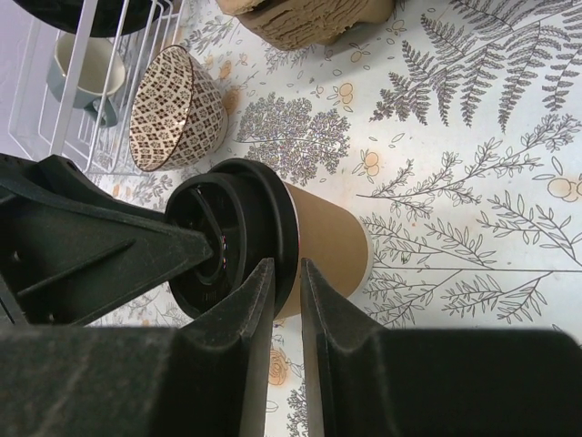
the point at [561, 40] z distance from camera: 172 millimetres
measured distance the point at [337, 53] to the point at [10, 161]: 223 millimetres
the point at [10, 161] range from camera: 193 millimetres
